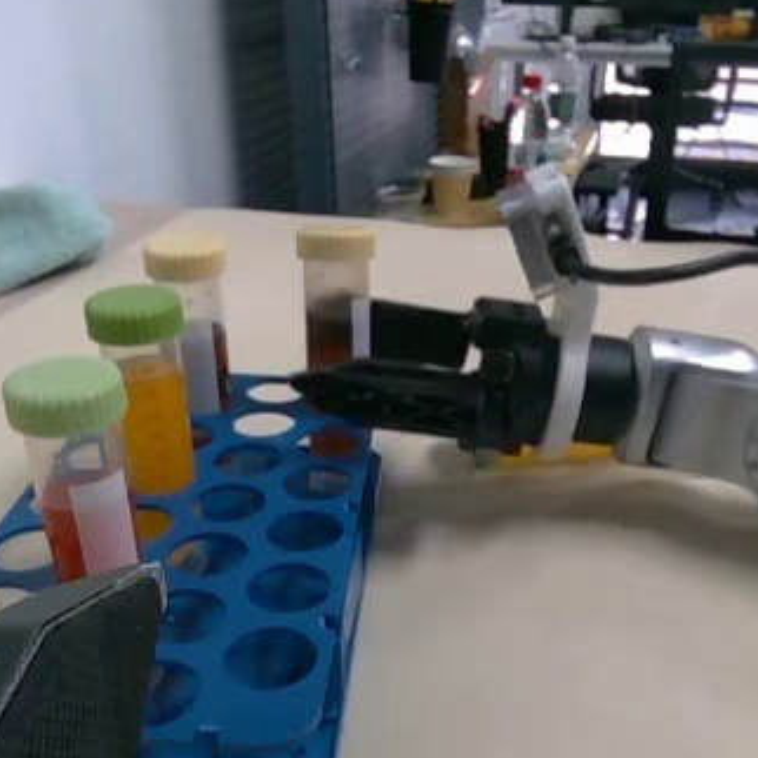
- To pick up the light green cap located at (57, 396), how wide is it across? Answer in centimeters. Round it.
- Best guess: 3 centimeters.
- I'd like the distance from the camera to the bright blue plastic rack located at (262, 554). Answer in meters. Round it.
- Estimated at 0.32 meters.
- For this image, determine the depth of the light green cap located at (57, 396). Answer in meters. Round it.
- Looks like 0.26 meters.
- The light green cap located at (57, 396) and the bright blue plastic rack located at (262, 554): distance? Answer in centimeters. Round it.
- About 9 centimeters apart.
